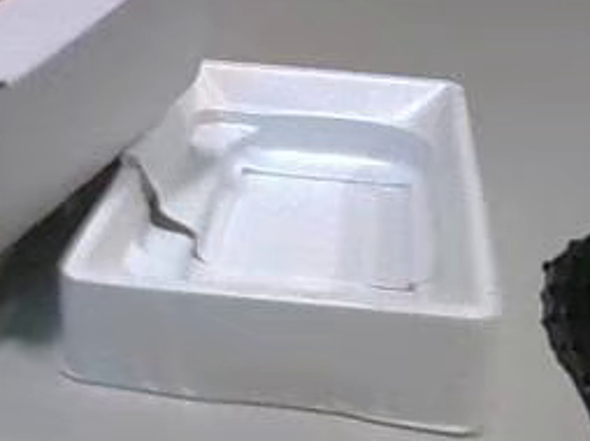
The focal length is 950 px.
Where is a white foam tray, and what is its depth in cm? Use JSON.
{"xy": [282, 249], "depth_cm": 27.7}
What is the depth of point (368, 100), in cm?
32.9
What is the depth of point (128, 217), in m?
0.256
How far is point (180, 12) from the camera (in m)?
0.256
